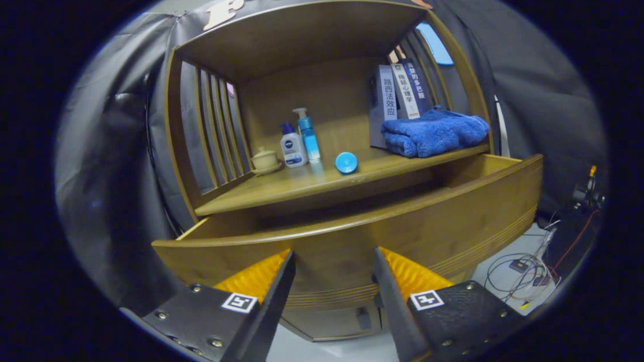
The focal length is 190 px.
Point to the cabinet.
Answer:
(285, 39)

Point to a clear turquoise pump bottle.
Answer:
(309, 136)

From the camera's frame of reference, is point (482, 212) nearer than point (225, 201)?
Yes

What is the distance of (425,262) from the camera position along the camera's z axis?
0.520 ft

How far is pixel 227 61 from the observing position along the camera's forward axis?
360 millimetres

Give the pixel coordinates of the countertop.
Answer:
(309, 187)

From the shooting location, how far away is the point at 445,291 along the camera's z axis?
0.195 feet

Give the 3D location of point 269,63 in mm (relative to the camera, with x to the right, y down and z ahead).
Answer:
(-170, -409, 458)

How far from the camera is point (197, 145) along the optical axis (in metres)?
0.621

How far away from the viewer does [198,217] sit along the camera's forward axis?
271mm

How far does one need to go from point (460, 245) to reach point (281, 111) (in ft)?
2.000

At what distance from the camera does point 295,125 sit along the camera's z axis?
1.913 ft

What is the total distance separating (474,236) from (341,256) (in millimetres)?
153

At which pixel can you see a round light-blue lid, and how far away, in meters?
(346, 163), 0.270 meters

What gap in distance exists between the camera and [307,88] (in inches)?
21.75

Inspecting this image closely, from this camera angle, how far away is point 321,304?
168mm

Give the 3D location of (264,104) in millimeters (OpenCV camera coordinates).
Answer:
(-196, -289, 566)

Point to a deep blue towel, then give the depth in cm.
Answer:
[433,132], 24.5 cm

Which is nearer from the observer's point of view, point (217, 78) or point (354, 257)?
point (354, 257)

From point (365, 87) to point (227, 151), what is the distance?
48.4cm

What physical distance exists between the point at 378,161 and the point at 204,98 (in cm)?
45.4

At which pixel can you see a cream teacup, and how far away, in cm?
(264,160), 51.3 cm

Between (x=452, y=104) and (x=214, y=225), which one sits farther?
(x=452, y=104)
